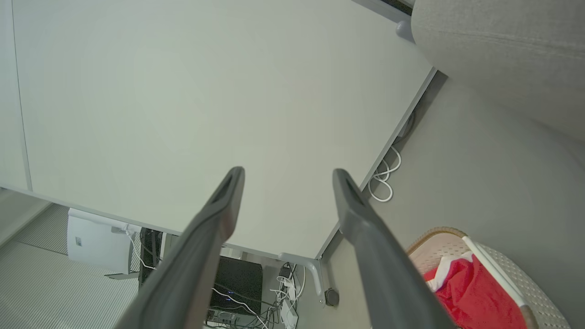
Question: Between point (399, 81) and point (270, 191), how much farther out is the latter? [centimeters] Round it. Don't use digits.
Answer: seventeen centimetres

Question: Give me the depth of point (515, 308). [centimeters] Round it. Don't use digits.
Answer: thirty-one centimetres

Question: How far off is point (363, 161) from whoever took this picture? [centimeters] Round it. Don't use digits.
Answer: eighty centimetres

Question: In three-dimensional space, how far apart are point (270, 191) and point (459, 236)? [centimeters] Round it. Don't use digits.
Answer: sixty centimetres

